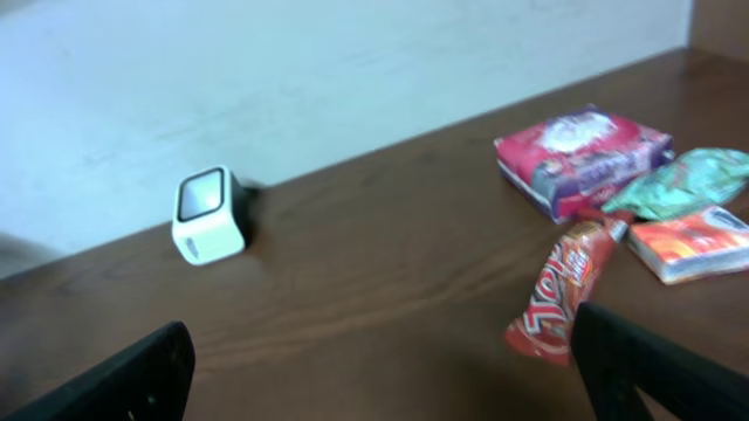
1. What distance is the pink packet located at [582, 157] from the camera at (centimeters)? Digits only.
37.6
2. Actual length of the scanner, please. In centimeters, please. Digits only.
13.4
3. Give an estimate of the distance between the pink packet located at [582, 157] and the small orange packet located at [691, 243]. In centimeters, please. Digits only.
12.1
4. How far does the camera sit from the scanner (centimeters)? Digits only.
49.2
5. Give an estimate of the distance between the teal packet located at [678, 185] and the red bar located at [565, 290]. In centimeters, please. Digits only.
13.7
